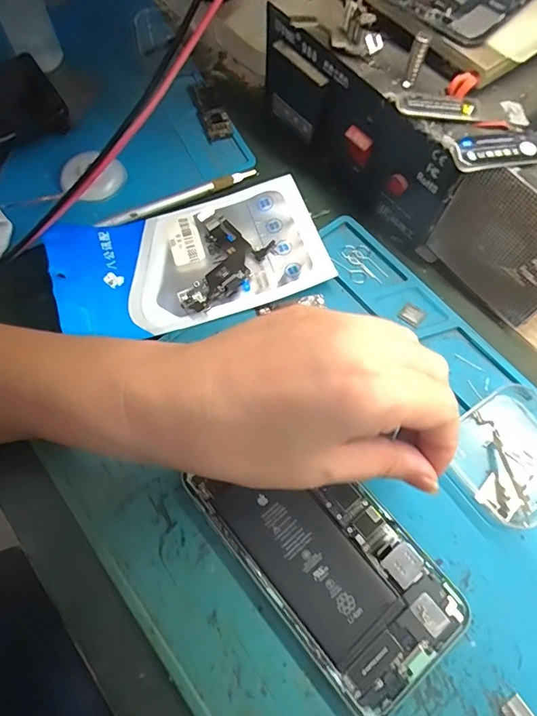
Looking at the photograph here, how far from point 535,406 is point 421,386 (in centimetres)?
13.6

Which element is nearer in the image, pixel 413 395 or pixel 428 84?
pixel 413 395

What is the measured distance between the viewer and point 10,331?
0.702 ft

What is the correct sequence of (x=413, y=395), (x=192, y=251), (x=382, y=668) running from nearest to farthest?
1. (x=413, y=395)
2. (x=382, y=668)
3. (x=192, y=251)

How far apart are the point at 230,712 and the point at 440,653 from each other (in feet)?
0.330

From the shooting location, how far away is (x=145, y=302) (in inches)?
11.24

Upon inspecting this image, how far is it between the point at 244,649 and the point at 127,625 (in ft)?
0.188

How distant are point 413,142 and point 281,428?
184mm

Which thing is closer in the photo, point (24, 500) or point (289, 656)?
point (289, 656)

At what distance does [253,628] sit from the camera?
0.223 m

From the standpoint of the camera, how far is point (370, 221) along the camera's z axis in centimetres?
31.6

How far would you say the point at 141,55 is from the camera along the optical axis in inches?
14.08

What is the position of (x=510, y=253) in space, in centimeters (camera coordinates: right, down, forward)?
(13.8, -5.9, 26.2)

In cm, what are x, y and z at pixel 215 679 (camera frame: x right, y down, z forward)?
(-2.5, 15.0, 21.4)

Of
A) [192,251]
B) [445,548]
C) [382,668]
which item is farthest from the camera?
[192,251]

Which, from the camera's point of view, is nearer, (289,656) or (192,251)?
(289,656)

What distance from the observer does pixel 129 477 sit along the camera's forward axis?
25.0cm

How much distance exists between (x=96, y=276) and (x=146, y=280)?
30 mm

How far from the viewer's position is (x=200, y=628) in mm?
223

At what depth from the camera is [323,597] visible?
224 mm

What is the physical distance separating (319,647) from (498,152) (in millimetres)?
252

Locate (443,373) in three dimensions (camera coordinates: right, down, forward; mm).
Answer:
(74, 7, 195)

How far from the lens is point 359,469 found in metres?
0.193
